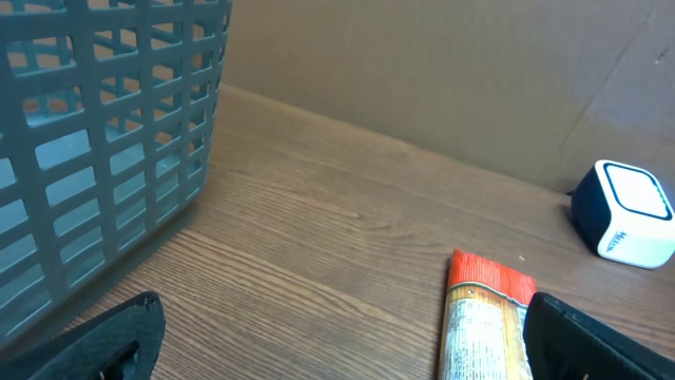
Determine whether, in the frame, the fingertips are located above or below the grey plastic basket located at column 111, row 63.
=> Below
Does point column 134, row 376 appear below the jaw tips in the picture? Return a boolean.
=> True
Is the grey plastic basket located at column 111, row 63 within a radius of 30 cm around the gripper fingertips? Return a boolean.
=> True
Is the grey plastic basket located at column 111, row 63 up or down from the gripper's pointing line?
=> Up
